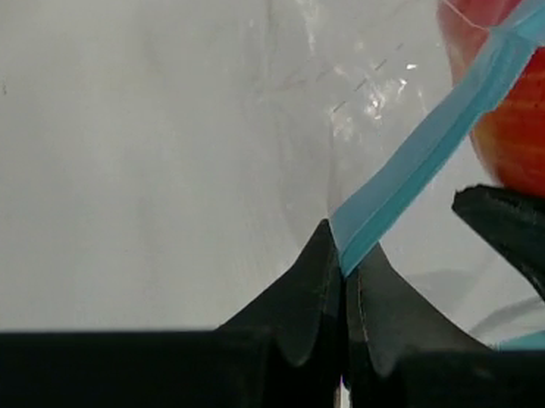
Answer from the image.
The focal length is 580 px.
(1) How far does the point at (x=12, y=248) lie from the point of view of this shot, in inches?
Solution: 13.3
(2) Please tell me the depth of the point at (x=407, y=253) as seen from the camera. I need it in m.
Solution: 0.430
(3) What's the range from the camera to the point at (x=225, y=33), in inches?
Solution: 16.0
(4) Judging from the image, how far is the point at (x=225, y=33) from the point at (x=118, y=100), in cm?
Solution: 9.1
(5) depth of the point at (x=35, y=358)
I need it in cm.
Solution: 3.6
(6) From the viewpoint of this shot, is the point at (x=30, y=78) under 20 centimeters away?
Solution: No
